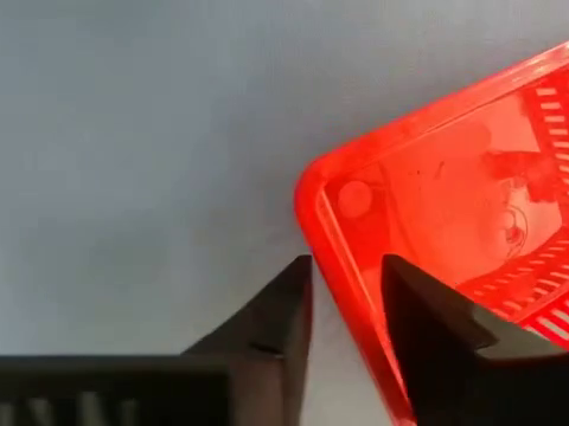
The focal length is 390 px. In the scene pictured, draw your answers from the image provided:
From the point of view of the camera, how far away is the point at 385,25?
0.412ft

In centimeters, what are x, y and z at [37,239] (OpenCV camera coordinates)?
(-7.0, 0.8, 11.7)

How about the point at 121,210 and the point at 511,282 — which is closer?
the point at 121,210

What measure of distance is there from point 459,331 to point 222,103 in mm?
93

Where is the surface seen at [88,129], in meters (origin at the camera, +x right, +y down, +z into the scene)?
(-0.056, -0.024, 0.115)

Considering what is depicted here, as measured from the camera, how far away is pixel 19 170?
0.372 ft

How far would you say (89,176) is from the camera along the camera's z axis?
117mm

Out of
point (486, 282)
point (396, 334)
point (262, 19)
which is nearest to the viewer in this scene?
point (396, 334)

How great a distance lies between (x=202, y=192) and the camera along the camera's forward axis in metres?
0.124

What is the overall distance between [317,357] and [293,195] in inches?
2.37

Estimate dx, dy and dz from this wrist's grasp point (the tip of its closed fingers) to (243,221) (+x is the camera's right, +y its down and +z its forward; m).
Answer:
(-0.034, -0.015, 0.020)

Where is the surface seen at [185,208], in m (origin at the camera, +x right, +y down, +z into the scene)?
(-0.030, -0.001, 0.124)

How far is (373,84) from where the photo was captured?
5.03 inches

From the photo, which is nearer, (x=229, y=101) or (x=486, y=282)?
(x=229, y=101)

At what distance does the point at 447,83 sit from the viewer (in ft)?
0.436

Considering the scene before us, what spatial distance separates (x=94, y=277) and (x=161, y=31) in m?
0.076

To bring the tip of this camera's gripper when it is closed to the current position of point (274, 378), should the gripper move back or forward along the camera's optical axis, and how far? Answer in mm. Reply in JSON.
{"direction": "back", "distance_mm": 56}

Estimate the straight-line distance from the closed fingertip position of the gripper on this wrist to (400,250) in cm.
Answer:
4.0

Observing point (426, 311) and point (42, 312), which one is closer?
point (426, 311)

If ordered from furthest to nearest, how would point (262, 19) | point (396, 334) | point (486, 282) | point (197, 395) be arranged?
point (486, 282) → point (262, 19) → point (396, 334) → point (197, 395)

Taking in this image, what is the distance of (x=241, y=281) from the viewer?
0.428ft

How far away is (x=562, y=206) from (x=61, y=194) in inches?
7.22

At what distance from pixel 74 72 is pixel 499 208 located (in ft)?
0.497

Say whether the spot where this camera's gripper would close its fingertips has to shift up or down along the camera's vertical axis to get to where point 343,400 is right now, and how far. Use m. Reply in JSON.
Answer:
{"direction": "down", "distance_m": 0.054}

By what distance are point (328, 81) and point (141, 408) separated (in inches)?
4.36

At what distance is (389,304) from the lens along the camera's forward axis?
94 millimetres

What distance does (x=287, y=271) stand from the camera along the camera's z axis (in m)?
0.093
